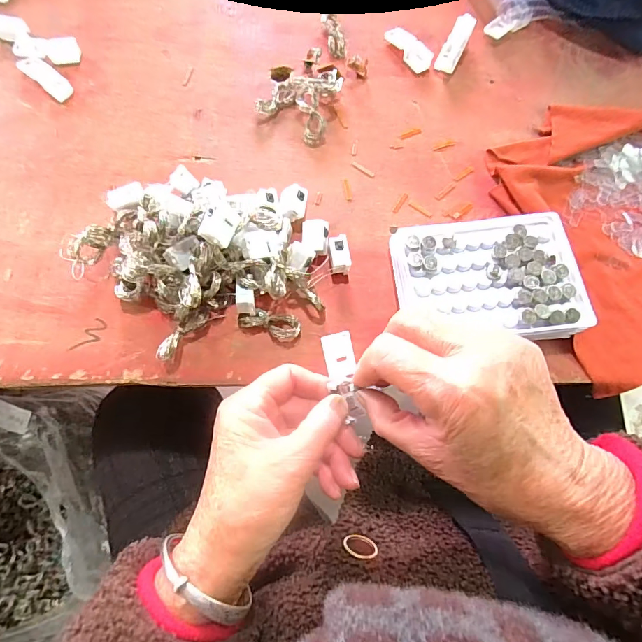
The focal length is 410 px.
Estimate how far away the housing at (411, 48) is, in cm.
40.3
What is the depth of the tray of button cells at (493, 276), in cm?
31.5
